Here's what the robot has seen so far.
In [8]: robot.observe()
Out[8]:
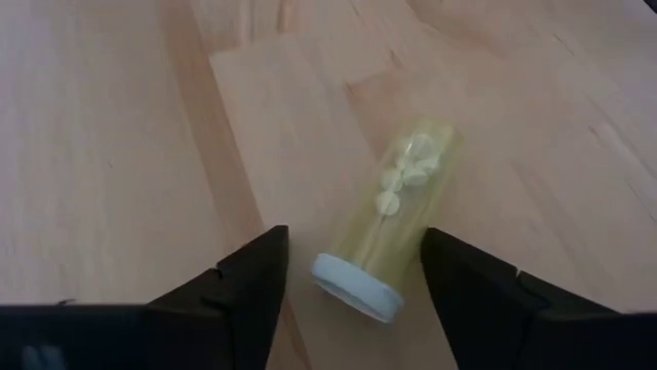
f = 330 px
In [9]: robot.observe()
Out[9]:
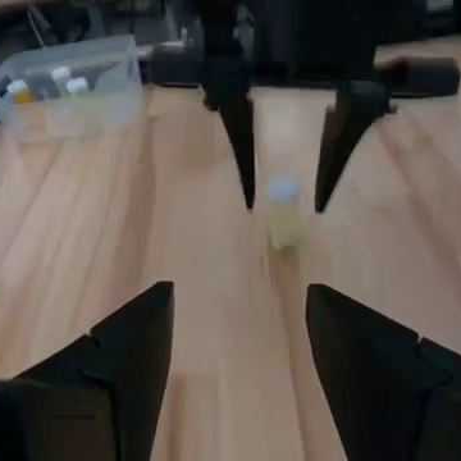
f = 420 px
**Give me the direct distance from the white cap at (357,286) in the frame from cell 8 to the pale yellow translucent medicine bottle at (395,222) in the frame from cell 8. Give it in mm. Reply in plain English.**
~26mm

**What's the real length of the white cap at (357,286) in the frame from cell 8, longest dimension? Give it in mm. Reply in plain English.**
28mm end to end.

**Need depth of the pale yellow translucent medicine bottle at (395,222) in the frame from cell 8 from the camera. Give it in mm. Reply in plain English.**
The camera is 109mm from the pale yellow translucent medicine bottle at (395,222) in the frame from cell 8.

